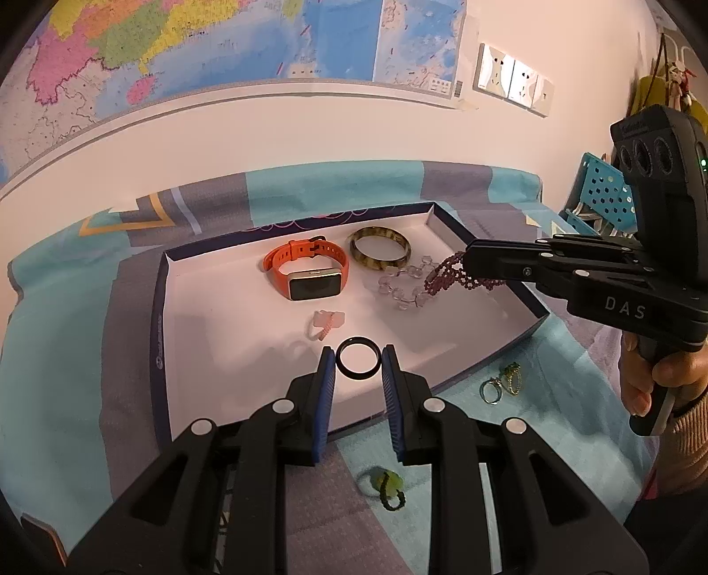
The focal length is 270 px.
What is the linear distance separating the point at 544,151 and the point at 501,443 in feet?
2.257

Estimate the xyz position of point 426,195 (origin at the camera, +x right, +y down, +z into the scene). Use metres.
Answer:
(0.111, -0.142, 0.403)

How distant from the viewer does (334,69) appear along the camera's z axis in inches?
9.63

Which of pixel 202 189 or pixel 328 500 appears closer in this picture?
pixel 328 500

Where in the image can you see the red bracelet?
[443, 277]

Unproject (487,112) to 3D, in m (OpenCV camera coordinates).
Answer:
(0.226, -0.298, 0.358)

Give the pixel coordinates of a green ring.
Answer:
[387, 484]

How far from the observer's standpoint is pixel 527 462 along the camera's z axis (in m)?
0.048

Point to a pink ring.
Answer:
[325, 325]

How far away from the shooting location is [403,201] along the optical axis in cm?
38.9

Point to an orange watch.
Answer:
(305,270)

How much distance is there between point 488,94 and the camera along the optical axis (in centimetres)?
33.2

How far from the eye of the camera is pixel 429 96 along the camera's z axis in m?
0.310

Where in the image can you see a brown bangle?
(379,252)

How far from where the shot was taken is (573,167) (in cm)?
57.3

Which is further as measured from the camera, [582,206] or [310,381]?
[582,206]

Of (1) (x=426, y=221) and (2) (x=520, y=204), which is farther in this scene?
(2) (x=520, y=204)

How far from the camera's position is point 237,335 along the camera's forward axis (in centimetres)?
18.4

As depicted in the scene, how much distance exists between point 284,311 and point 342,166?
218mm

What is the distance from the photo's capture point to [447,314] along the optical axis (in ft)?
0.729

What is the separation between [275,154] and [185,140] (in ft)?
0.374

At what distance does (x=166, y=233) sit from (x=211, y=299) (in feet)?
0.504

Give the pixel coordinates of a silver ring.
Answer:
(491, 392)
